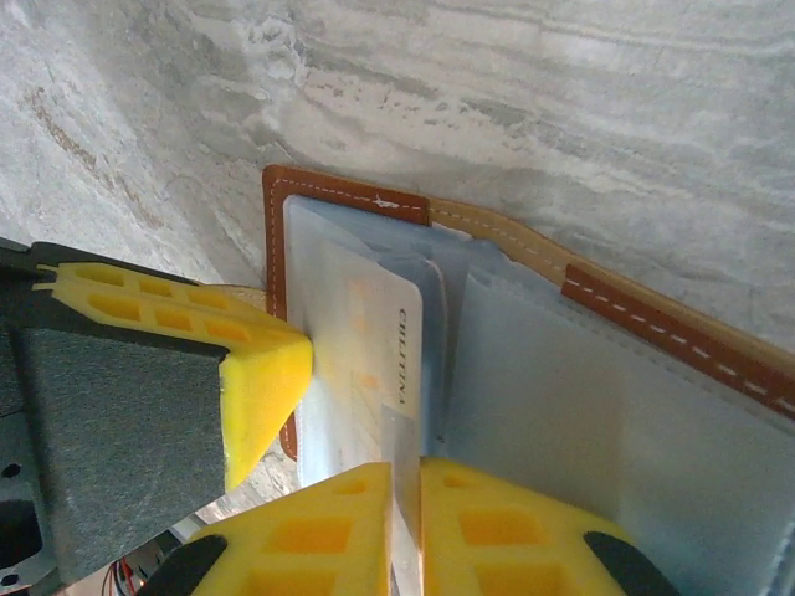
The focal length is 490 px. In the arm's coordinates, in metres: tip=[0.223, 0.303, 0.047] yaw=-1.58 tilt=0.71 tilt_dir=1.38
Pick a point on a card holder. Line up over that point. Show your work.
Card holder: at (646, 325)
Spot straight below the gripper: (457, 437)
Offset right in the picture ~ 0.034 m
Offset up in the picture ~ 0.033 m
Picture right, in the arm's axes = (cos(yaw), sin(yaw)) = (cos(-1.58), sin(-1.58)) = (-0.009, -1.000)
Picture up, in the arm's axes = (-sin(yaw), cos(yaw)) = (1.000, -0.009)
Move = offset right * picture right + offset up * picture up = 0.034 * (-0.009, -1.000) + 0.033 * (1.000, -0.009) = (0.033, -0.034) m
Target = tip + move = (0.223, 0.303) + (0.033, -0.034) = (0.256, 0.269) m
Length of the move = sqrt(0.033**2 + (-0.034)**2) = 0.047 m
Lined up before the move (within 0.02 m)? 0.047 >= 0.02, so no
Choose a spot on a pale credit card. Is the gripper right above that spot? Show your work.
Pale credit card: at (379, 328)
Spot straight below the gripper: (457, 437)
Offset right in the picture ~ -0.012 m
Offset up in the picture ~ 0.026 m
Picture right, in the arm's axes = (cos(yaw), sin(yaw)) = (cos(-1.58), sin(-1.58)) = (-0.009, -1.000)
Picture up, in the arm's axes = (-sin(yaw), cos(yaw)) = (1.000, -0.009)
Move = offset right * picture right + offset up * picture up = -0.012 * (-0.009, -1.000) + 0.026 * (1.000, -0.009) = (0.026, 0.012) m
Target = tip + move = (0.223, 0.303) + (0.026, 0.012) = (0.249, 0.315) m
Length of the move = sqrt(0.026**2 + 0.012**2) = 0.029 m
Lined up (within 0.02 m)? 0.029 >= 0.02, so no
